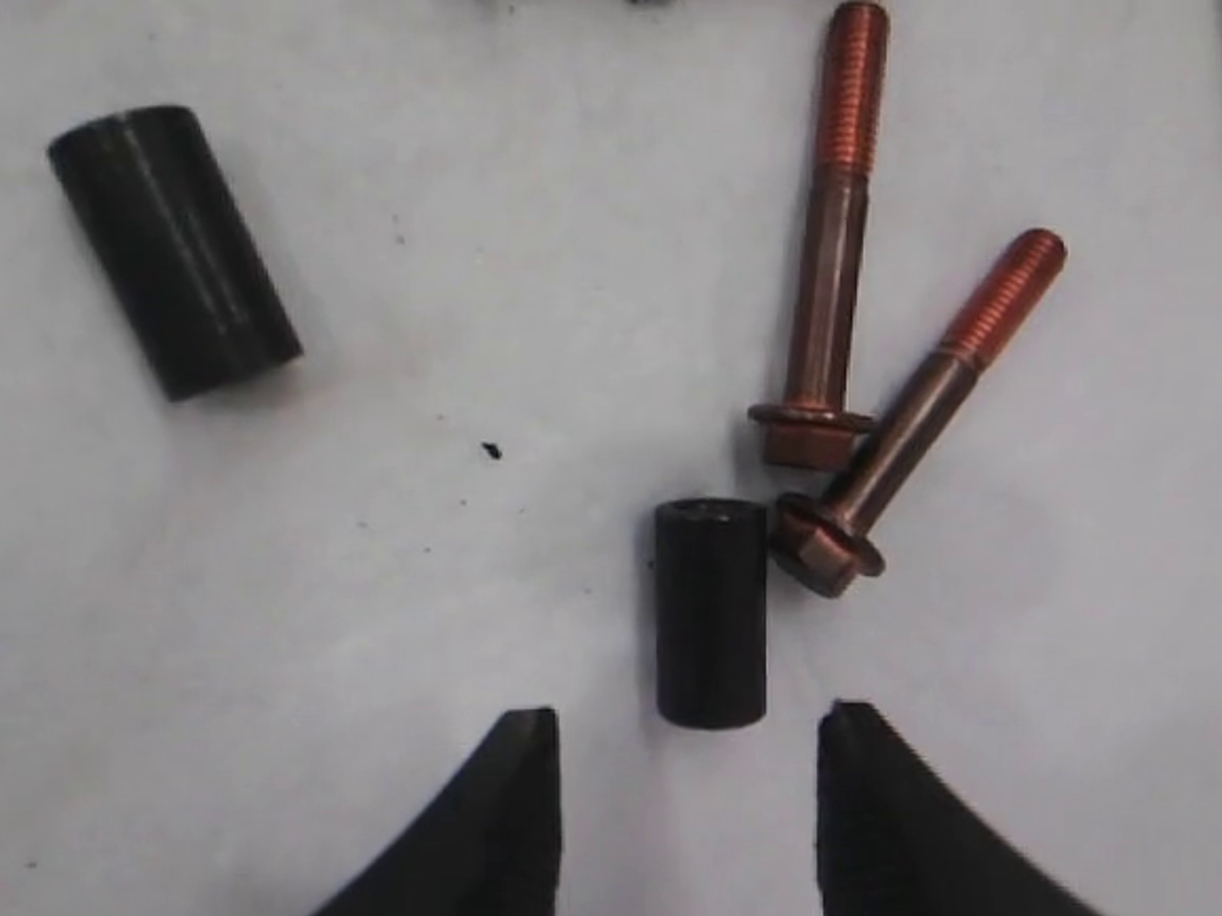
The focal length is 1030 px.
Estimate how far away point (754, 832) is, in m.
0.191
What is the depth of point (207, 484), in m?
0.151
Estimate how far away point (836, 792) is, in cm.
10.6
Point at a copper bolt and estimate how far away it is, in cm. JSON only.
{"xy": [809, 427], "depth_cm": 16.7}
